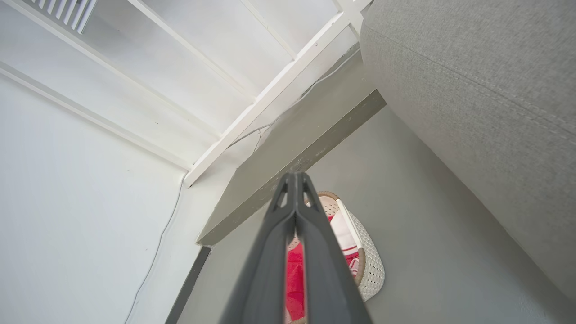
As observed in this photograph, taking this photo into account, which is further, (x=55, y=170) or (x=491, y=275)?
(x=55, y=170)

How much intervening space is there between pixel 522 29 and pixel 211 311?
100.9 centimetres

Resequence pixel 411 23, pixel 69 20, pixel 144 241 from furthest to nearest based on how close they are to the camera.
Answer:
1. pixel 144 241
2. pixel 69 20
3. pixel 411 23

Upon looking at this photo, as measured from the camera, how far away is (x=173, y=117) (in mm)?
890

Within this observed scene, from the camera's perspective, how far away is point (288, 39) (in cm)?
88.5

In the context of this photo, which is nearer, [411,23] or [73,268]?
[411,23]

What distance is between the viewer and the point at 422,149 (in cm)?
52.8

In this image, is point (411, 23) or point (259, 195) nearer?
point (411, 23)

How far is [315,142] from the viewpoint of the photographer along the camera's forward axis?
2.406ft

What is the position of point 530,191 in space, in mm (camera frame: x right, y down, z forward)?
(191, 25, 166)

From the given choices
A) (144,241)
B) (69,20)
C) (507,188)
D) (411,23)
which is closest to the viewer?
(507,188)

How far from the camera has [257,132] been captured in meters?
1.115

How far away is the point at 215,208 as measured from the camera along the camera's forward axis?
39.80 inches

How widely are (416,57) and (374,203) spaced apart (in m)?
0.372

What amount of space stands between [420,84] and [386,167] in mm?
345

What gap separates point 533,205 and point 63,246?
43.04 inches

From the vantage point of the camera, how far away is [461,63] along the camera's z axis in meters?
0.205

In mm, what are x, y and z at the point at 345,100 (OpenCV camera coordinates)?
(189, -196, 725)

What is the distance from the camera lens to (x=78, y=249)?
711mm

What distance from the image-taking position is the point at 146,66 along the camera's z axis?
2.767 feet

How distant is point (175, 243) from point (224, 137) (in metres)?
0.495

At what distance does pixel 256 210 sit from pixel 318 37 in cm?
65.7

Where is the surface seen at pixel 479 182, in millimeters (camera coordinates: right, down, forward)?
(212, 24, 239)
